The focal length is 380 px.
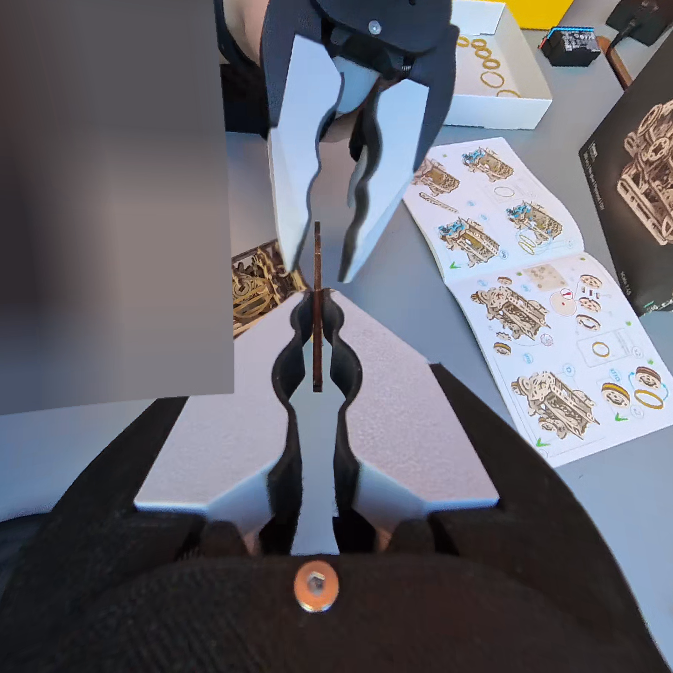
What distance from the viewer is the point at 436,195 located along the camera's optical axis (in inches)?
13.87

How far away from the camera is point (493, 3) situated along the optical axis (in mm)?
450

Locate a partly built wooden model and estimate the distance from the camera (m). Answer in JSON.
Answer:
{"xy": [258, 288], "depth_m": 0.283}

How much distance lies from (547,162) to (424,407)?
1.365 ft

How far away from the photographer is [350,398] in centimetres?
9.7

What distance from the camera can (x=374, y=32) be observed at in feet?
0.55

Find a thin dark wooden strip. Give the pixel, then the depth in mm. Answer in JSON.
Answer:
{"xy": [317, 254], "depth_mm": 179}

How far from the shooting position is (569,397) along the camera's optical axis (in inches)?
11.22

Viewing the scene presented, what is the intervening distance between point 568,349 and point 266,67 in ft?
0.93

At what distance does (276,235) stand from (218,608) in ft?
0.96

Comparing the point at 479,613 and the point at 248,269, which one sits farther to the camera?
the point at 248,269

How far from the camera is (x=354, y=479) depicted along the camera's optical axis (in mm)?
72

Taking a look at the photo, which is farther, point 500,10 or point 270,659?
point 500,10

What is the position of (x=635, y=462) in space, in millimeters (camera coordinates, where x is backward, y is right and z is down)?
(-271, 206, 87)

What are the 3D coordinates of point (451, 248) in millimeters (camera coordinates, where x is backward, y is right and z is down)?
(-321, 96, -76)

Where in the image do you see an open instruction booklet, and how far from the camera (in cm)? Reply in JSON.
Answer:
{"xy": [553, 313], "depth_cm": 31.0}

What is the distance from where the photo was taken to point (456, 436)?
78mm

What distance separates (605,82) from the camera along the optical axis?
465 mm

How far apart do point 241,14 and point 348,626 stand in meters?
0.28

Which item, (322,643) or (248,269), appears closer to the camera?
(322,643)
